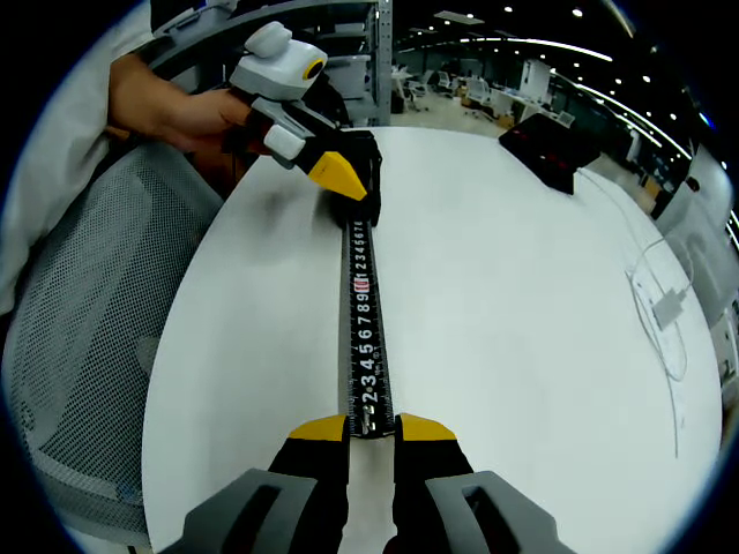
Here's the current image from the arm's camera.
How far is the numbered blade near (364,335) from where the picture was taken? 143 millimeters.
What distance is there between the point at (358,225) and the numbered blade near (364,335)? 115 millimeters.
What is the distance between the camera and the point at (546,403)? 136 millimeters.
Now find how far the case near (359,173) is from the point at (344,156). 22 millimeters.
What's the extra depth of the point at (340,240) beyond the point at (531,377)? 78 millimeters.
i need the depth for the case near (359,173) 208 millimeters.
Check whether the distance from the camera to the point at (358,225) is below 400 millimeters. Yes.
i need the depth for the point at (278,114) 167 millimeters.
